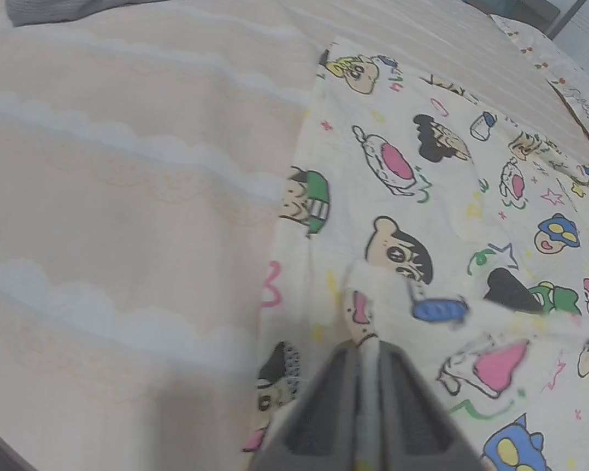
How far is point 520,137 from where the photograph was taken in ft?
0.705

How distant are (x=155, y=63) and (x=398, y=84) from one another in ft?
0.595

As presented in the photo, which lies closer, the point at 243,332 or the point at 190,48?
the point at 243,332

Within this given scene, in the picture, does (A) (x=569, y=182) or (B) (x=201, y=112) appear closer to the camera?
(B) (x=201, y=112)

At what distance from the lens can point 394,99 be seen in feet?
0.632

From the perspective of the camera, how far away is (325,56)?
200 millimetres

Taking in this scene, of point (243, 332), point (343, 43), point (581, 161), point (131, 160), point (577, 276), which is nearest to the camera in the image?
point (243, 332)

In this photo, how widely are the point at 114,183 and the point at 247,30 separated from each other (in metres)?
0.168

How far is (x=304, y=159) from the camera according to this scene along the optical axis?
0.488ft

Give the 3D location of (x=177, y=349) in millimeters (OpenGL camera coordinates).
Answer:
(-41, -40, -97)

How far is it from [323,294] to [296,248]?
23 mm

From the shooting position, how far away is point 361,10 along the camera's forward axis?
0.991 feet

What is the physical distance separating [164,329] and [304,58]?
0.199 m

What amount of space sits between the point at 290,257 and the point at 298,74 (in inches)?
5.38

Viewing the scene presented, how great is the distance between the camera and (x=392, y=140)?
17.4cm

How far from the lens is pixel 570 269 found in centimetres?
14.9

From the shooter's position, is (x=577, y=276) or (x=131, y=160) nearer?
(x=131, y=160)

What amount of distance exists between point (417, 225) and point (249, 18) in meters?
0.226

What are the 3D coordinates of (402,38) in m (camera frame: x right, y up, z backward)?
(0.126, 0.250, -0.286)

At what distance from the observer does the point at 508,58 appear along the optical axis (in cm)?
48.0

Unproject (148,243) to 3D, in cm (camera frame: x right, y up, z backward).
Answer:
(-5.8, -0.4, -11.1)

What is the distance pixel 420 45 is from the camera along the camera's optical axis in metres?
0.295

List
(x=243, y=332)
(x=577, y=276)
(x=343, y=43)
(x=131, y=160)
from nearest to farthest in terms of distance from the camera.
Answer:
(x=243, y=332)
(x=131, y=160)
(x=577, y=276)
(x=343, y=43)
